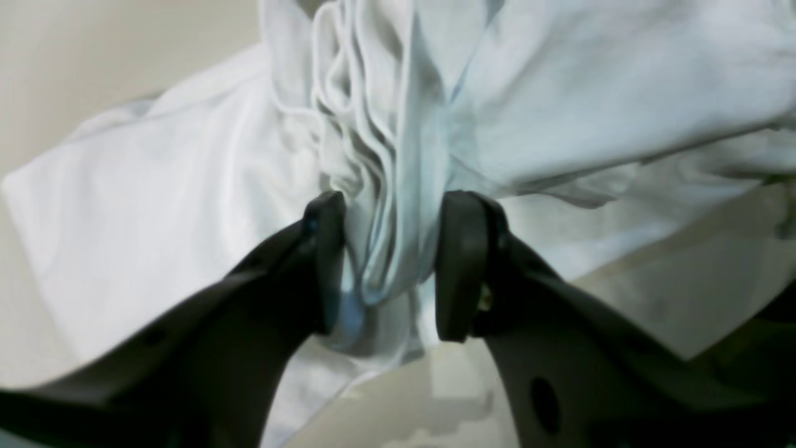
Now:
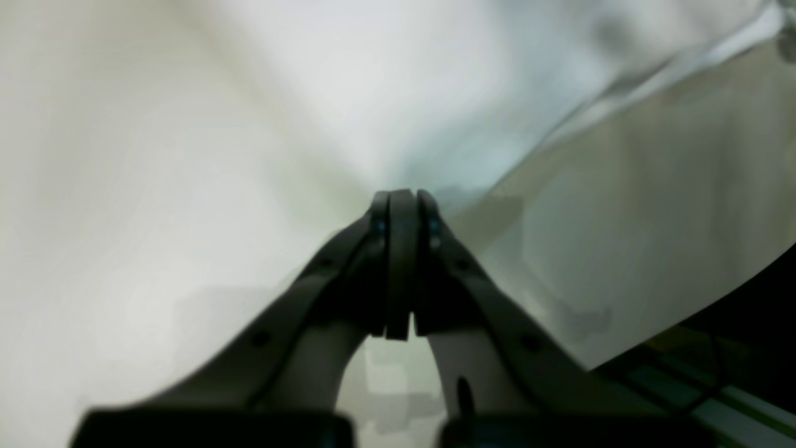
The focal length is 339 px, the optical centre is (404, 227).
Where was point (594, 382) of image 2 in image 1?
on the gripper
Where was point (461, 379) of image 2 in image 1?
on the gripper
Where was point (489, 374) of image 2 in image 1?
on the gripper
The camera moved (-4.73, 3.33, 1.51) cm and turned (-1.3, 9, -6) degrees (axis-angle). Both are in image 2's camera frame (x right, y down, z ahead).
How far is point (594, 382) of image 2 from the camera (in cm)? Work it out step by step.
Match in image 1: it moves with the camera, so can't triangulate
Estimated depth: about 5.6 cm
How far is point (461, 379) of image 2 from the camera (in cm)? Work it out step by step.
Match in image 1: it moves with the camera, so can't triangulate
Estimated depth: about 8.1 cm
